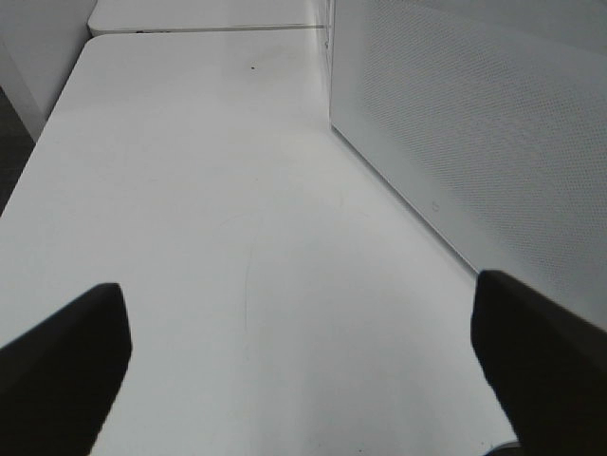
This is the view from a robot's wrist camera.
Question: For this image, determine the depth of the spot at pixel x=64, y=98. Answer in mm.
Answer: 607 mm

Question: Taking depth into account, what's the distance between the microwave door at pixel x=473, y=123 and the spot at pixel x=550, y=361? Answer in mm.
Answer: 275 mm

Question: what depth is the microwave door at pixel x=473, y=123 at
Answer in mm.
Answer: 339 mm

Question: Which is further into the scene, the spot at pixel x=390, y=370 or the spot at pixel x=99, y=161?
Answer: The spot at pixel x=99, y=161

